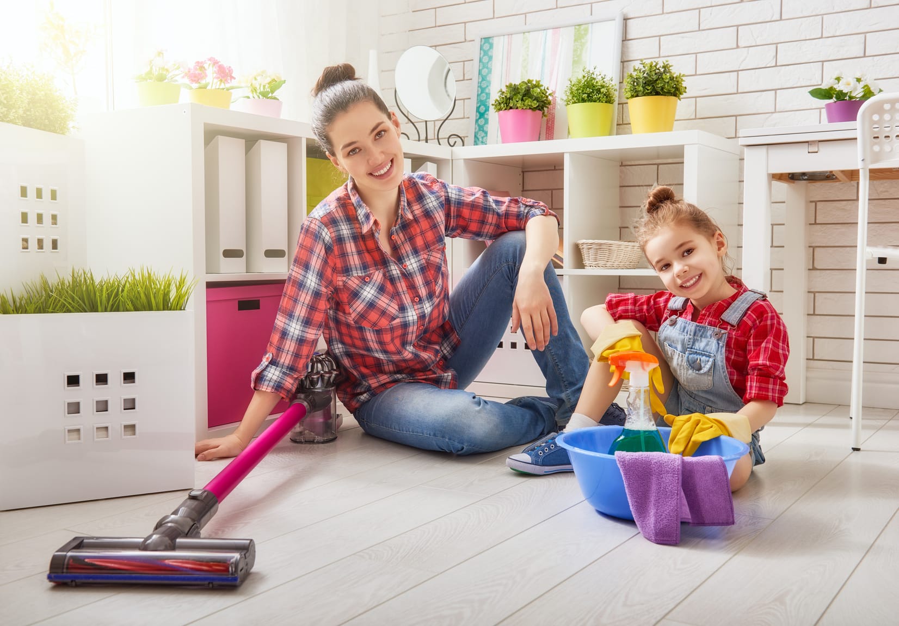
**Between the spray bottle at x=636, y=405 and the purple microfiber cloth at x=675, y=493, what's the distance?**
From the spray bottle at x=636, y=405 to the purple microfiber cloth at x=675, y=493 it is 0.6 feet.

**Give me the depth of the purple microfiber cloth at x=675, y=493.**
The purple microfiber cloth at x=675, y=493 has a depth from the camera of 7.1 feet.

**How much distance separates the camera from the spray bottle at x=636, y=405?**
The camera is separated from the spray bottle at x=636, y=405 by 7.5 feet.

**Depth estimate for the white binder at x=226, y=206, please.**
Relative to the camera, the white binder at x=226, y=206 sits at a depth of 9.8 feet.

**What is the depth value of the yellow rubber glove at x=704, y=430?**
The yellow rubber glove at x=704, y=430 has a depth from the camera of 7.7 feet.

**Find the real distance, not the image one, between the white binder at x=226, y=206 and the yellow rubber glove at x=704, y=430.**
The distance separating the white binder at x=226, y=206 and the yellow rubber glove at x=704, y=430 is roughly 4.1 feet.

